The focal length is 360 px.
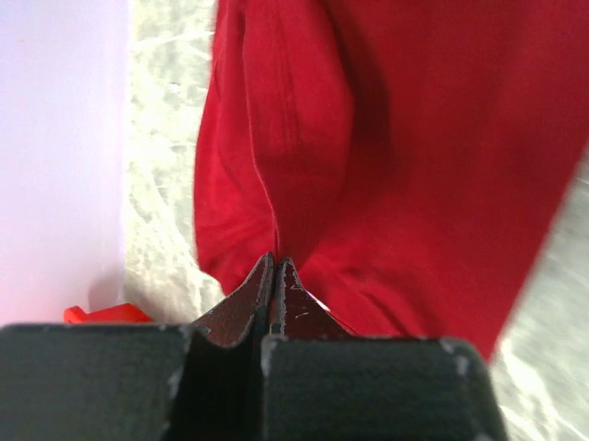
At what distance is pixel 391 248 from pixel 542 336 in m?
0.096

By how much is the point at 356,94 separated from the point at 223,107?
0.112 meters

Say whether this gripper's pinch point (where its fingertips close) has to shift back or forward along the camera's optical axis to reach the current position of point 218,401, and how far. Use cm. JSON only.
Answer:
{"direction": "back", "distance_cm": 9.8}

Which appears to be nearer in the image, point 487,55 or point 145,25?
point 487,55

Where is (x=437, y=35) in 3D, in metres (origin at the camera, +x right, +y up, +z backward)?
(0.077, 0.100, -0.190)

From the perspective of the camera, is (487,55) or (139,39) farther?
(139,39)

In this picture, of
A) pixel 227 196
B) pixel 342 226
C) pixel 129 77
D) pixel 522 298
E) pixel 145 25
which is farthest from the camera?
pixel 129 77

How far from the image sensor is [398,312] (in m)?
0.239

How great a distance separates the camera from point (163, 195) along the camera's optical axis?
400 millimetres

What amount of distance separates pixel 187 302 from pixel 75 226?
166 millimetres

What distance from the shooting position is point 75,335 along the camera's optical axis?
33 mm

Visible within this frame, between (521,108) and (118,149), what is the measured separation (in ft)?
1.354

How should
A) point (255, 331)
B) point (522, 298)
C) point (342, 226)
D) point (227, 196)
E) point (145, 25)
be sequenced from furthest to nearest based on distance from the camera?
point (145, 25) > point (227, 196) > point (342, 226) > point (522, 298) > point (255, 331)

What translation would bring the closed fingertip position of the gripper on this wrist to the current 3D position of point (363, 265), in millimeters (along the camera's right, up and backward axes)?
(55, -12, -101)

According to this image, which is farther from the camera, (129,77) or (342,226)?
(129,77)

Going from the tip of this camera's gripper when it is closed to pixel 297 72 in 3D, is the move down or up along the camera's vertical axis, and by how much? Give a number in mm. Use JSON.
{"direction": "up", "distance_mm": 103}

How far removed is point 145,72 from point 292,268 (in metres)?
0.349

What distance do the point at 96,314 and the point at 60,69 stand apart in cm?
28.0

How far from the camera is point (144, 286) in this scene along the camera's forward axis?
46.2 centimetres

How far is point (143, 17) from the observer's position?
1.215 ft

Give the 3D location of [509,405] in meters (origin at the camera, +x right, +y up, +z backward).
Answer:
(0.132, -0.111, -0.217)

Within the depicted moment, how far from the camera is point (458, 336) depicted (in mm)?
222

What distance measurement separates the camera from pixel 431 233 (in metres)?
0.218

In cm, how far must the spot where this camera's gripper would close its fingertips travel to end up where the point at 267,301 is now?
5.2

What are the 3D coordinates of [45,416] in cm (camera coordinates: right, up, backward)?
(-2.0, -1.6, -2.9)

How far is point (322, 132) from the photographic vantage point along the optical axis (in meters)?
0.202

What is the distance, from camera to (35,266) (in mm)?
409
